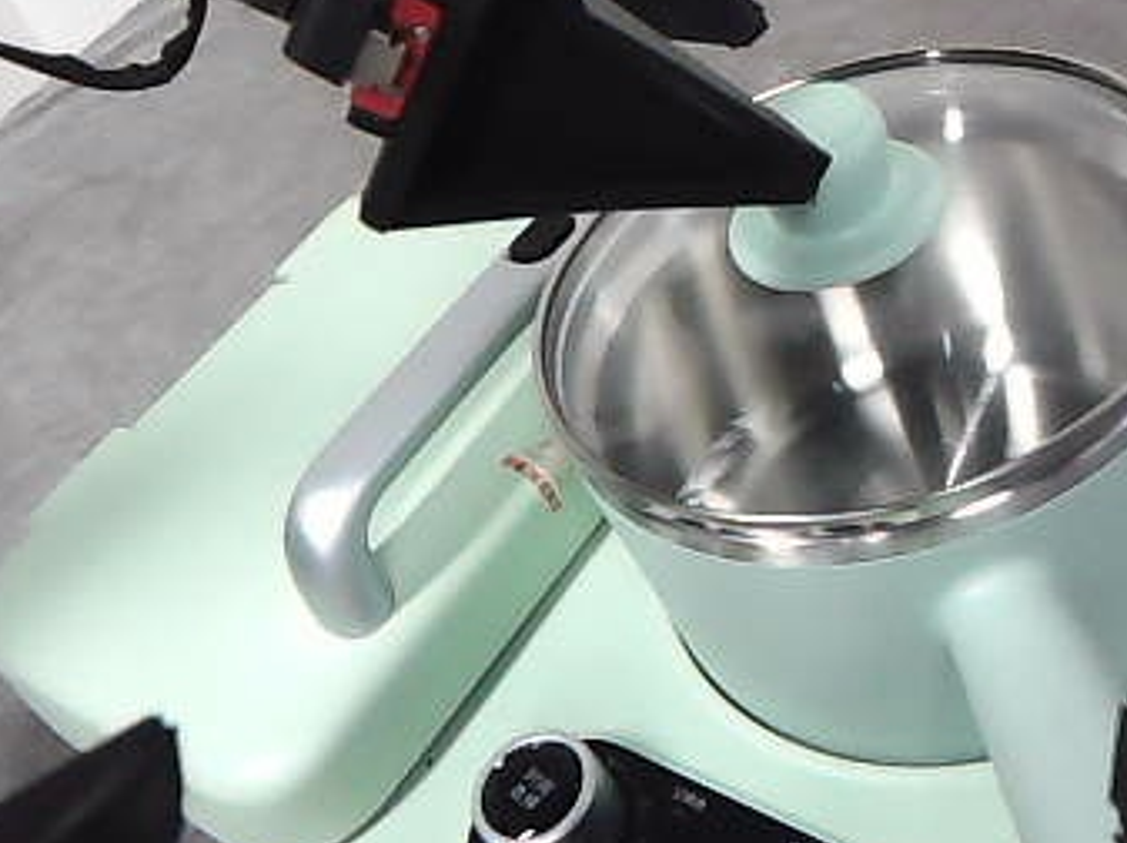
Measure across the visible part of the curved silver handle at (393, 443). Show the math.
Real span: about 10.0 cm
Edge pixels: (315, 611), (468, 284)
Apparent span = sqrt((468 - 315)^2 + (611 - 284)^2) = 361 px
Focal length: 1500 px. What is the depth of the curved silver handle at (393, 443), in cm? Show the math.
Distance = focal length * real span / apparent span = 1500 * 10.0 / 361 = 41.6 cm
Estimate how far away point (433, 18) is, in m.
0.27
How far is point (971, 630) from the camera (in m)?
0.30
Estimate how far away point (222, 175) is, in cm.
78.4
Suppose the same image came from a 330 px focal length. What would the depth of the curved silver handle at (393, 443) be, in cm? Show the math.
Distance = focal length * real span / apparent span = 330 * 10.0 / 361 = 9.1 cm
